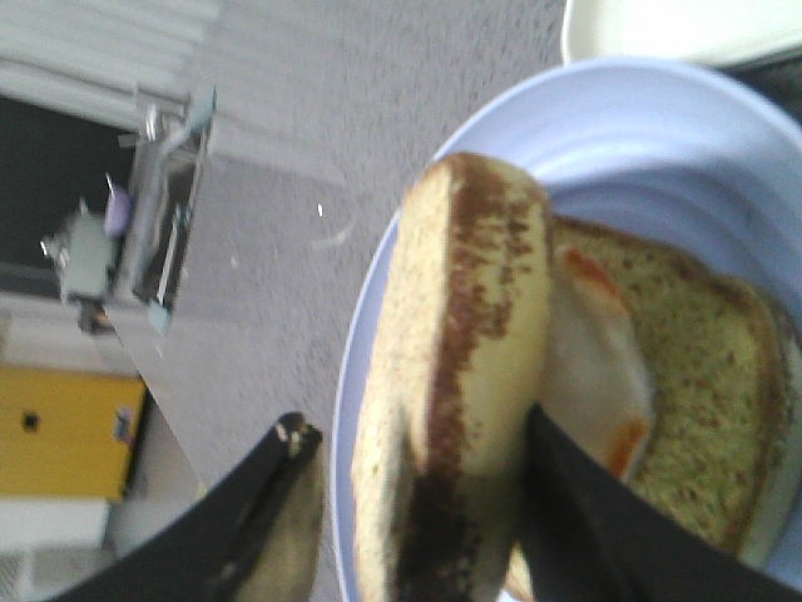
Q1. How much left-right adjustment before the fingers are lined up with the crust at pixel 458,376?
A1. Right 0.7 cm

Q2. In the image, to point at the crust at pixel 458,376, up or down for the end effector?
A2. Up

